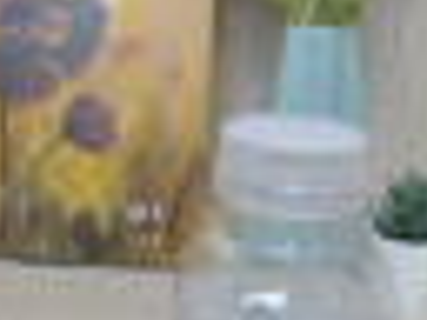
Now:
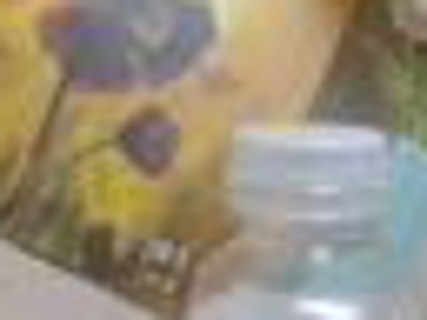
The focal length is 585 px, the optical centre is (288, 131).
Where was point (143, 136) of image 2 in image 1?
[83, 123]
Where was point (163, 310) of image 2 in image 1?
[160, 263]
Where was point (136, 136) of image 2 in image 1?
[77, 125]
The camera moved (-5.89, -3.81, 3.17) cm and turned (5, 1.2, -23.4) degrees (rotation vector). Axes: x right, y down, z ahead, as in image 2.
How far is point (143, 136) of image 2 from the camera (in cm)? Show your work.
In image 1: (83, 123)
Lens distortion: too large to triangulate
Depth by eye ≈ 41.1 cm
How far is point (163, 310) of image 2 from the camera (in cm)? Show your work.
In image 1: (160, 263)
Lens distortion: too large to triangulate
Depth by eye ≈ 41.4 cm
